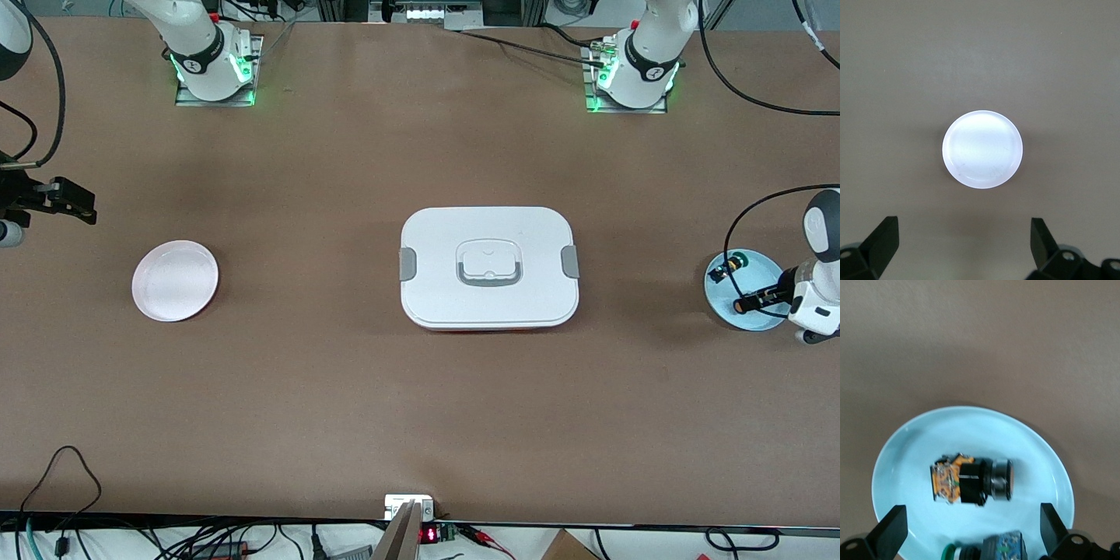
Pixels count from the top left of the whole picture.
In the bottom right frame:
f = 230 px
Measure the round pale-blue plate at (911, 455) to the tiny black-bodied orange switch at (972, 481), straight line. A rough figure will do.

Estimated: 72 millimetres.

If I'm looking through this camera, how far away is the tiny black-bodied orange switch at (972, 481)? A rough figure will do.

The depth is 183 millimetres.

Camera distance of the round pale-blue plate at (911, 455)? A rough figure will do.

Depth: 221 millimetres.

